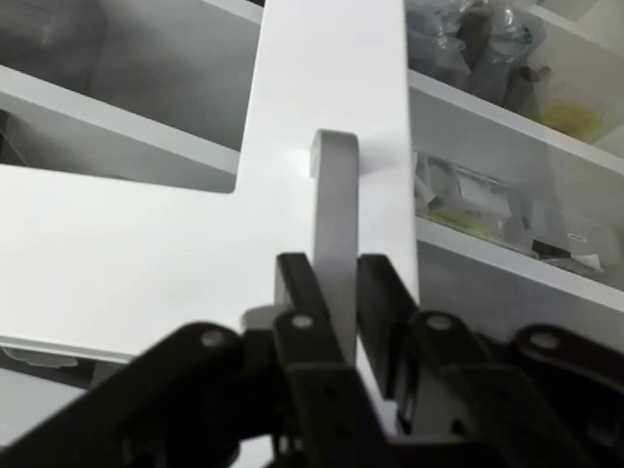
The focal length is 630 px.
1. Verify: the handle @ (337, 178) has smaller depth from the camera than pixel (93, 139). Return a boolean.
True
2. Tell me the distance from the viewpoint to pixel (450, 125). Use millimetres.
771 mm.
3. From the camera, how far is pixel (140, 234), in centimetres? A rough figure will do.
19 cm.
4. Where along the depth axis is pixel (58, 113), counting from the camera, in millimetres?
481 mm.
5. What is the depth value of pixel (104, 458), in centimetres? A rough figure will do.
9 cm.
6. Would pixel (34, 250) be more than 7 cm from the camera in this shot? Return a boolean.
True
